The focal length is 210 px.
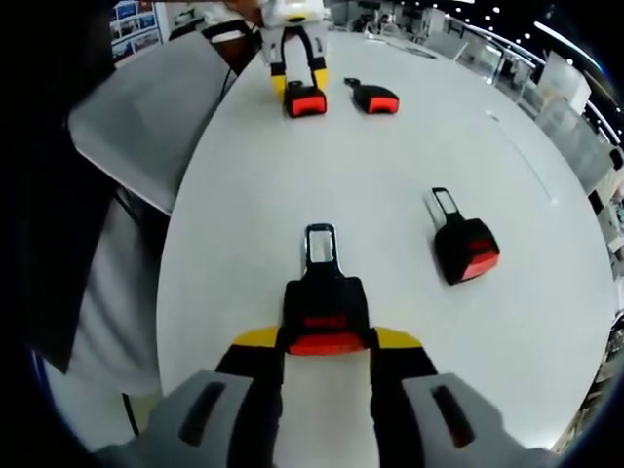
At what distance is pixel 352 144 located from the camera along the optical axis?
0.21m

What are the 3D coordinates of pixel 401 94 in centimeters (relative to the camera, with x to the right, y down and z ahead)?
(15.2, -26.8, 29.2)

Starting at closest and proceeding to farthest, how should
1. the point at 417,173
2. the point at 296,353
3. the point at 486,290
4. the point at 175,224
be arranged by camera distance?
the point at 296,353 → the point at 486,290 → the point at 175,224 → the point at 417,173

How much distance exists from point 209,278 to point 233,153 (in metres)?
0.15

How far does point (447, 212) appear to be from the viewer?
0.16m

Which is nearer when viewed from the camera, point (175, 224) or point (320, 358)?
point (320, 358)

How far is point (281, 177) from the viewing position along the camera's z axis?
7.43 inches

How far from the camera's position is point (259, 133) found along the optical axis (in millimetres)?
228

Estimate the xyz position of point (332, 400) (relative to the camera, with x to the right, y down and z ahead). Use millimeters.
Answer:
(9, 107, 104)

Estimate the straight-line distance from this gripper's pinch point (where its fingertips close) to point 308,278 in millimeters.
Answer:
38

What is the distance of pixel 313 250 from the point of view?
0.15 m

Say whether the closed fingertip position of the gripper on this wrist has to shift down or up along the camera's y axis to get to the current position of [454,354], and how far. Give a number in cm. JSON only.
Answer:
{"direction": "down", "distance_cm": 2.6}

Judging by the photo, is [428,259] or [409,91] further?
[409,91]

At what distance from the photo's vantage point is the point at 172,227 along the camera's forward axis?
0.550 feet

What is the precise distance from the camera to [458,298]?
0.13 meters

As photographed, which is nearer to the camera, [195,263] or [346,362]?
[346,362]

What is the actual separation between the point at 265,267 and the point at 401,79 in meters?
0.49

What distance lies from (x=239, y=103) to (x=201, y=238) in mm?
262

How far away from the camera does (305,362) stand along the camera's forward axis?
0.385 ft

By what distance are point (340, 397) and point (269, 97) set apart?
395mm

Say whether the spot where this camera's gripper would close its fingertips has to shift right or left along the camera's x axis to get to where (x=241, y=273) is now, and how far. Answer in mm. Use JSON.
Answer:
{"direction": "left", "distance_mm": 63}

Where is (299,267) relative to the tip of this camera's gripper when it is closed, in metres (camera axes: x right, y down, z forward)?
(-0.018, -0.040, 0.023)

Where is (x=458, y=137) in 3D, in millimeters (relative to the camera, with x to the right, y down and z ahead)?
(209, -151, 230)

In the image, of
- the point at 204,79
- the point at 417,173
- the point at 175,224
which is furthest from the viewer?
the point at 204,79

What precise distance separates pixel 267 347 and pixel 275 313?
0.05 m

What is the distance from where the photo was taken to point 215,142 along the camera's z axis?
226 millimetres

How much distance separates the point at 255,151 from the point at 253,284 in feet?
0.49
